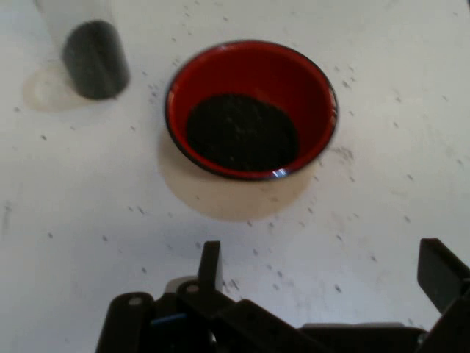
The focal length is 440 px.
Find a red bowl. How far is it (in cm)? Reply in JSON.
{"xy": [251, 109], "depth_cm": 44.2}
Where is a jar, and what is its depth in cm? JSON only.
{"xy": [89, 51], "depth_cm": 41.8}
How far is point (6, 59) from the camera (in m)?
0.502
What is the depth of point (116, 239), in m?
0.396
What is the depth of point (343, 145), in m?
0.444
